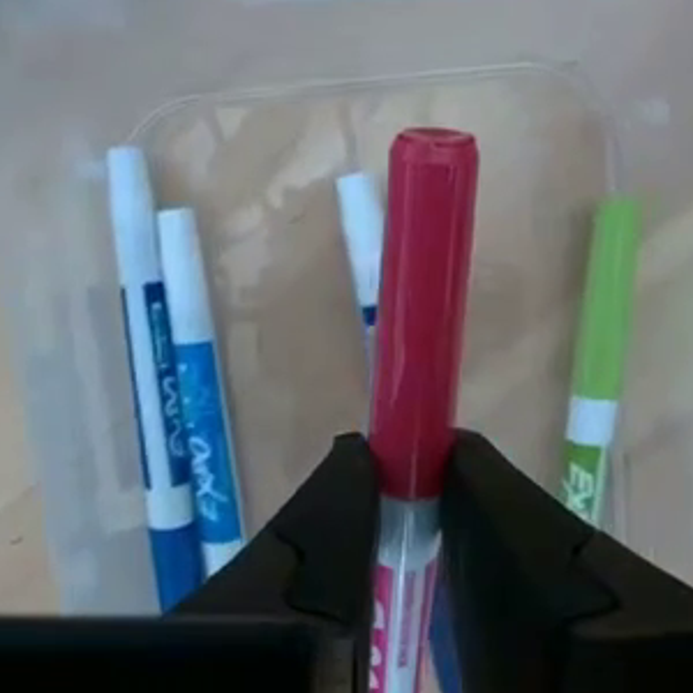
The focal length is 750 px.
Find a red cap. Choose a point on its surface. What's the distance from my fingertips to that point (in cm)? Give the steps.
Where the fingertips would meet: pixel (408, 474), depth: about 11.0 cm
Red cap: pixel (433, 153), depth: about 8.7 cm
Forward = object depth - fingertip depth = 8.7 - 11.0 = -2.3 cm
Right of the fingertips: about 0.1 cm
Down from the fingertips: about -4.1 cm
Distance = sqrt(forward^2 + right^2 + down^2) = sqrt((-2.3)^2 + 0.1^2 + (-4.1)^2) = 4.7 cm
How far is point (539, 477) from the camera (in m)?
0.191
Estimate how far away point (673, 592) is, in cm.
6.2
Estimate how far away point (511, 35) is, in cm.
17.3
